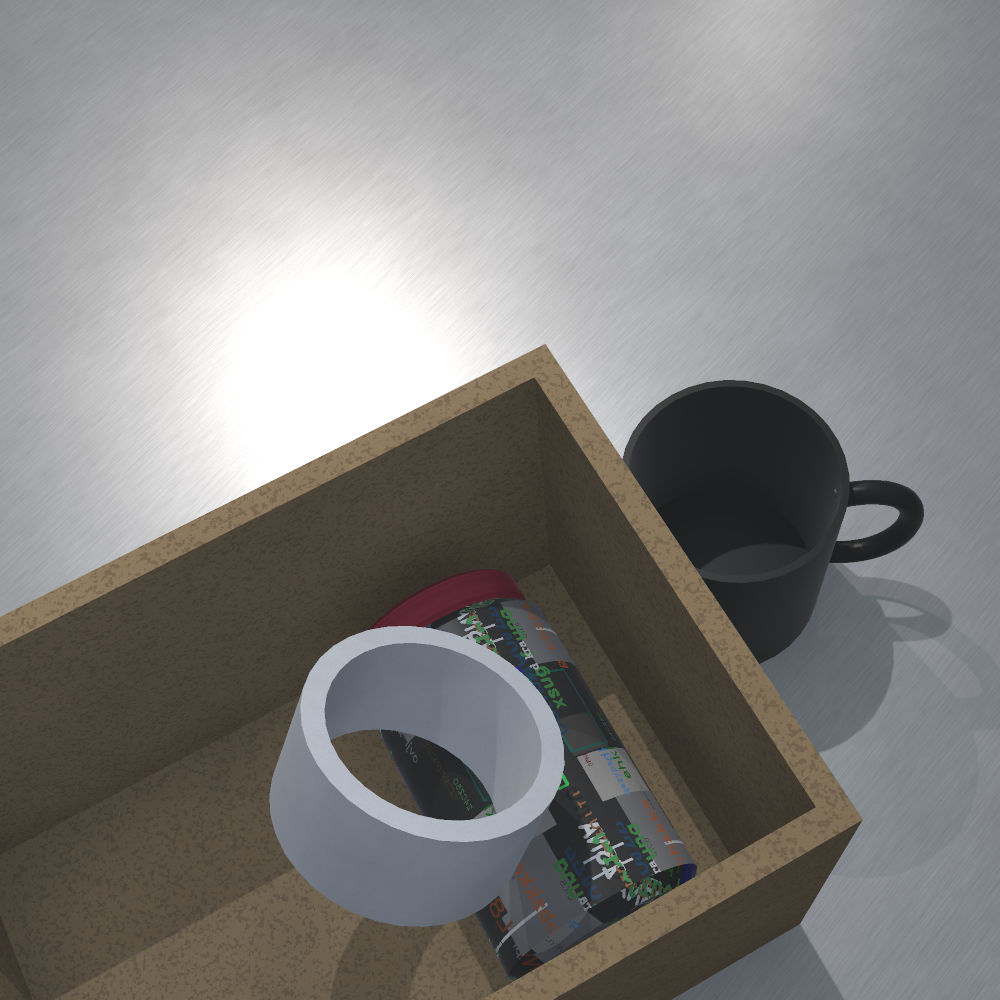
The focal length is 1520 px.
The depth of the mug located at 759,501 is 0.700 meters.
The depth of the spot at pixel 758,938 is 0.587 meters.
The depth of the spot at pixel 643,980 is 0.517 meters.
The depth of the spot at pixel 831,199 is 0.776 meters.
